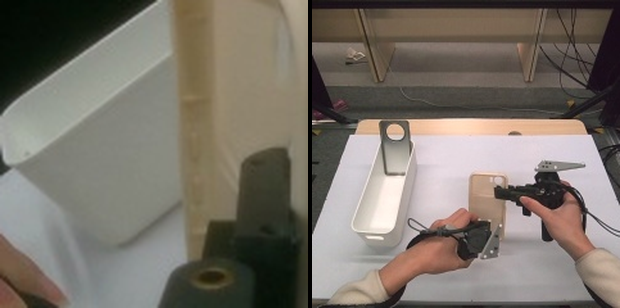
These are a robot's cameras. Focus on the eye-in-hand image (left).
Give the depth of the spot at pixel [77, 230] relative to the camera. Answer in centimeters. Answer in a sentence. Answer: Measured from the camera, the spot at pixel [77, 230] is 41.3 centimeters away.
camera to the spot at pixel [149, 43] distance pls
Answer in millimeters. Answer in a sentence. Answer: The depth of the spot at pixel [149, 43] is 404 millimeters.
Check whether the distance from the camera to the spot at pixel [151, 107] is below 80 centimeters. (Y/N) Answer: Y
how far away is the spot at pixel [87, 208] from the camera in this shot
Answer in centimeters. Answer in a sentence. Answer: The spot at pixel [87, 208] has a depth from the camera of 34.4 centimeters.
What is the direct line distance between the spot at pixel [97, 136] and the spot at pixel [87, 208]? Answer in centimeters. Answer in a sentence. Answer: The spot at pixel [97, 136] and the spot at pixel [87, 208] are 4.9 centimeters apart.
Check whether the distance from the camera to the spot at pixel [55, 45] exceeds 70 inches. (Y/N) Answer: N
